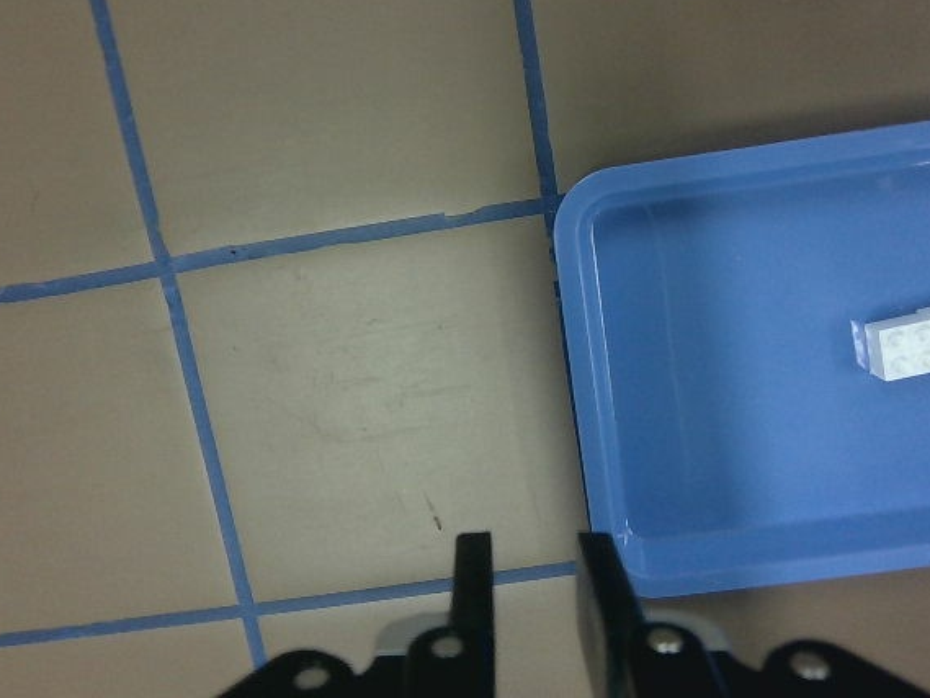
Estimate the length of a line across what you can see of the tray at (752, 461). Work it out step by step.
Physical size ≈ 26.4 cm
Edges: (769, 145), (822, 577)
Size in the image = √((822 - 769)² + (577 - 145)²) = 435 px
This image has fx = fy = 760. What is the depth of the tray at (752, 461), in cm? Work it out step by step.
Distance from the camera = focal length · physical size / size in the image = 760 · 26.4 / 435 = 46.1 cm
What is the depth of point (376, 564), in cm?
50.7
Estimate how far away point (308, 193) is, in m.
0.460
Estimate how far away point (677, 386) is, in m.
0.473
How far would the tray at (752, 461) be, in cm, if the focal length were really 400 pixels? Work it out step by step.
Distance from the camera = focal length · physical size / size in the image = 400 · 26.4 / 435 = 24.3 cm
